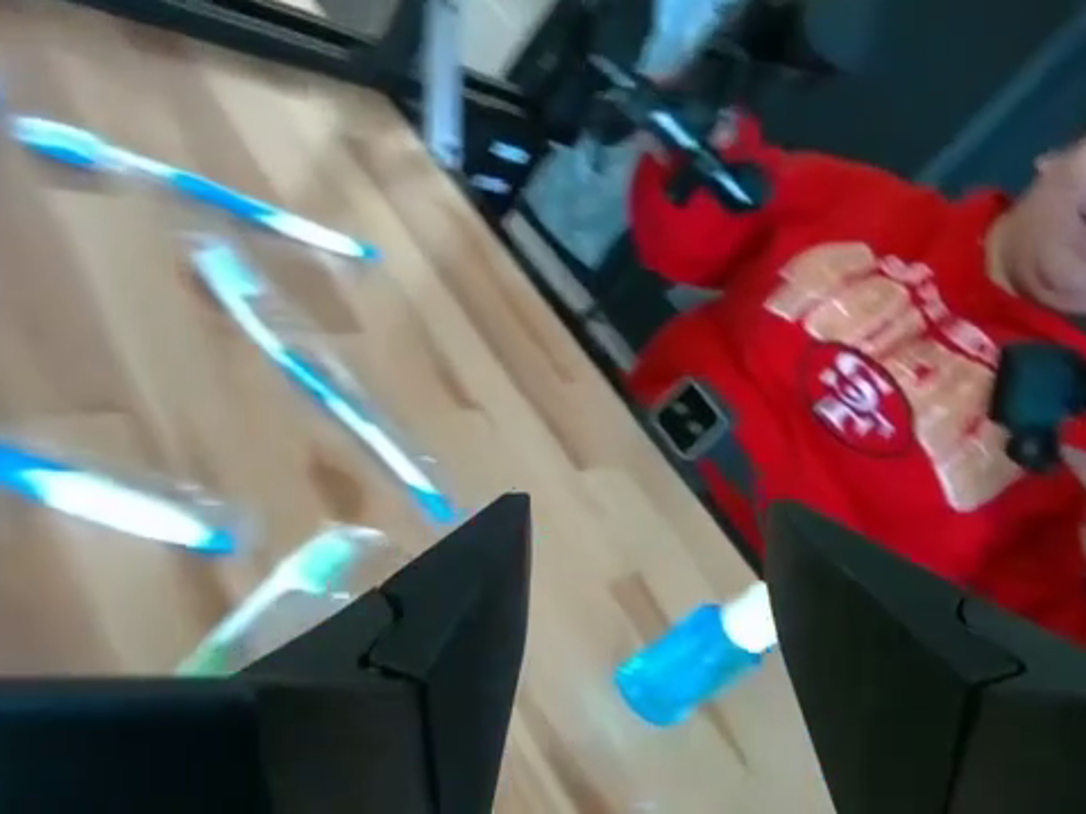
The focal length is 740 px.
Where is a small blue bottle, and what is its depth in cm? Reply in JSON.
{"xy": [708, 649], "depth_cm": 32.2}
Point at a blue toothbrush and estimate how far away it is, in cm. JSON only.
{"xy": [64, 143], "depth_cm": 37.3}
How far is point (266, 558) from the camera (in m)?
0.292
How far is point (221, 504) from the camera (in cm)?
29.6
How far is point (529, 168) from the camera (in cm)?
84.8
